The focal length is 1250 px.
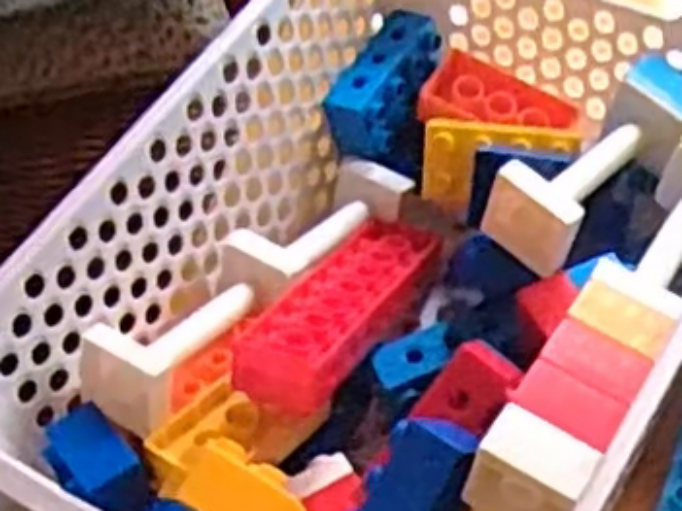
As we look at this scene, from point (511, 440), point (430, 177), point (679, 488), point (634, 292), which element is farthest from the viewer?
point (430, 177)

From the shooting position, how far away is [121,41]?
851mm

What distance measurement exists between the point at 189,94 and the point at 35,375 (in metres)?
0.113

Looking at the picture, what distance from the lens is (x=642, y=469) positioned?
1.478ft

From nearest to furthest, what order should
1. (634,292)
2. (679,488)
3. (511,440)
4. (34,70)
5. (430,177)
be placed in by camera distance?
(511,440) < (634,292) < (679,488) < (430,177) < (34,70)

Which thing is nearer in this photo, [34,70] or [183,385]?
[183,385]

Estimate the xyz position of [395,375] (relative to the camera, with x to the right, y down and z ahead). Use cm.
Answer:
(2.0, 4.4, 46.0)

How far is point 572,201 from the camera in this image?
0.425m

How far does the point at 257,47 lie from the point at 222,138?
0.123ft

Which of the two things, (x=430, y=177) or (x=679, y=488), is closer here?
(x=679, y=488)

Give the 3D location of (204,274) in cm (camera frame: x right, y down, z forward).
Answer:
(-5.3, 0.8, 49.5)

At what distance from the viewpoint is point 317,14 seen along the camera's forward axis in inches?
20.14

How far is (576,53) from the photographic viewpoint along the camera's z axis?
0.540 m

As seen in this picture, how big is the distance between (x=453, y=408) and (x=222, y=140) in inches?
5.77

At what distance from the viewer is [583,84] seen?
550 mm

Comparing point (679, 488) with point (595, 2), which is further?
point (595, 2)

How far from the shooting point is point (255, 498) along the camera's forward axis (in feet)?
1.250

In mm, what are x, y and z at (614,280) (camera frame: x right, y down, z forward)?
(88, 8, 398)

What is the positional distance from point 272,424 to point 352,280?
0.230 ft

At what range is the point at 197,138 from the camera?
0.469 metres

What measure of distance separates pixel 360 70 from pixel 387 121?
0.079 ft

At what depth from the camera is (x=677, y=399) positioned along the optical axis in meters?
0.462

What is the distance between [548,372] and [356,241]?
0.151 meters
